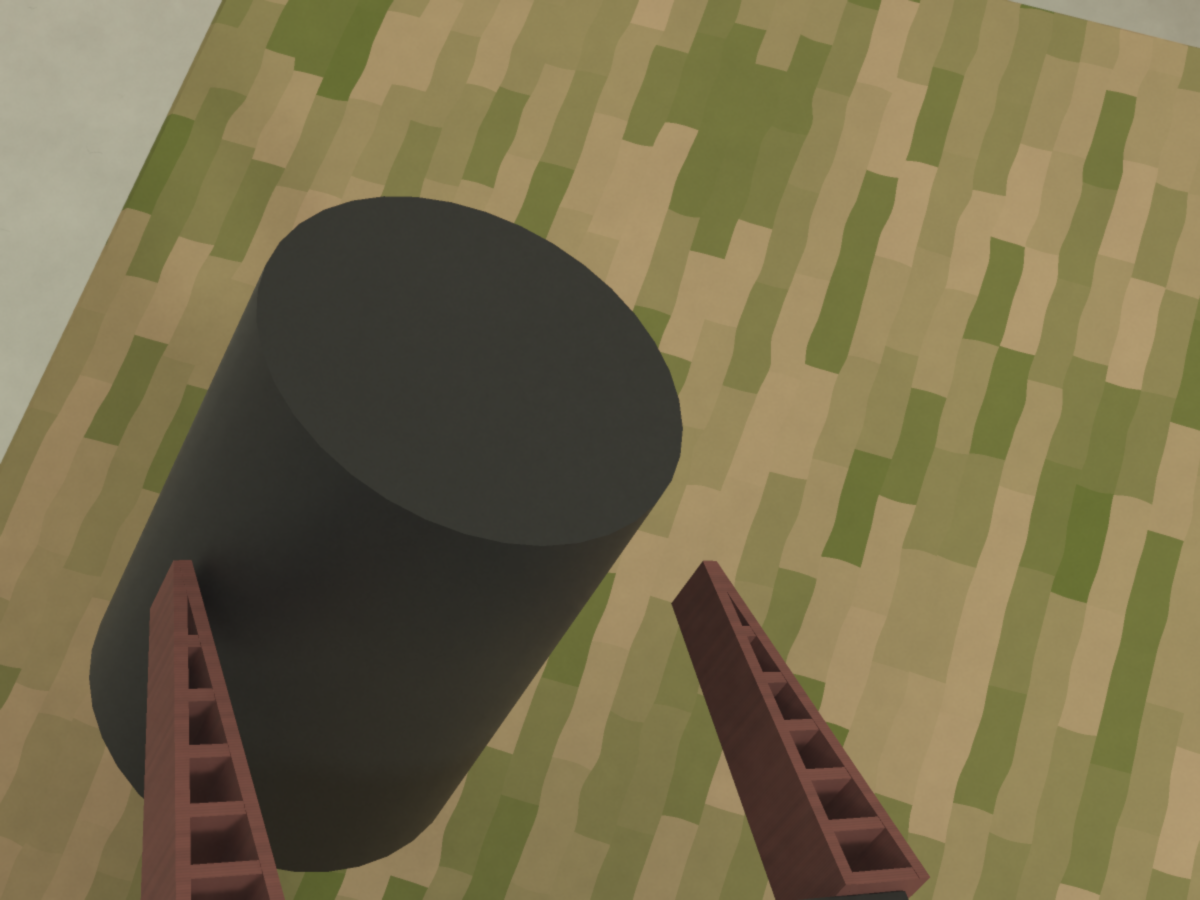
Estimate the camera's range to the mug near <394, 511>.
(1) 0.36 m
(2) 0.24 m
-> (1)
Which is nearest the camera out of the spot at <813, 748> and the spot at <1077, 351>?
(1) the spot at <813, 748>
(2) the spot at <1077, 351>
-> (1)
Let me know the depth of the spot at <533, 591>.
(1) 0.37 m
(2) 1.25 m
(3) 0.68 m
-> (1)
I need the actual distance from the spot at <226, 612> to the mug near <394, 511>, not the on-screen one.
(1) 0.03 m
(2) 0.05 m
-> (2)
